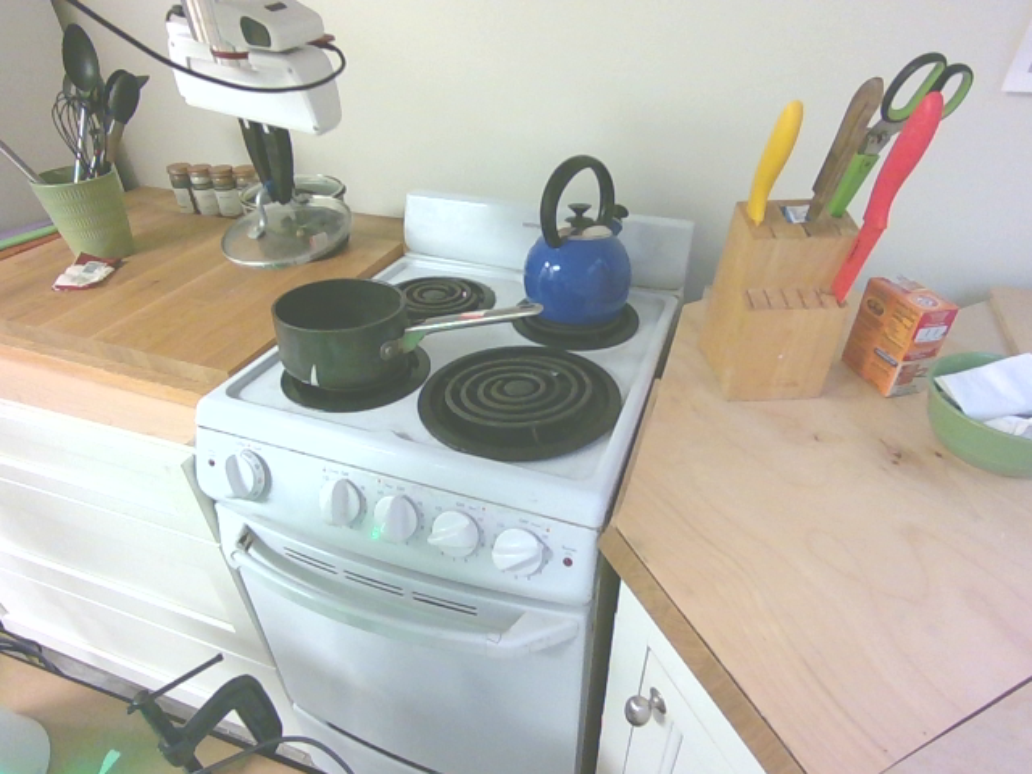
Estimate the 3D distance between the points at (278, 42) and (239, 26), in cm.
4.2
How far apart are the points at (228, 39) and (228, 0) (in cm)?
3.2
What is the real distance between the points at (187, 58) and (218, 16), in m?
0.11
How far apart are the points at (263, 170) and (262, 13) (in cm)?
17.5
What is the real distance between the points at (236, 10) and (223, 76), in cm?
9.2
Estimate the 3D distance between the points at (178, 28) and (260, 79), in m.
0.12
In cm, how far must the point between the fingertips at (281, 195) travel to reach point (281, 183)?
2.6
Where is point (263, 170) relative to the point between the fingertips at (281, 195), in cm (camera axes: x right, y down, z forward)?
-0.9, -2.1, -2.8
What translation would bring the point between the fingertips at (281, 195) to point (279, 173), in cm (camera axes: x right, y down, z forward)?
1.0, -1.5, -3.3
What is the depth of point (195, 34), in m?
0.59
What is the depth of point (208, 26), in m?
0.58
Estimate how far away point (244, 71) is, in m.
0.63
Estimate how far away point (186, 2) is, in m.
0.57
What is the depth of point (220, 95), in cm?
65.9
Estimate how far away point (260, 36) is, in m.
0.57
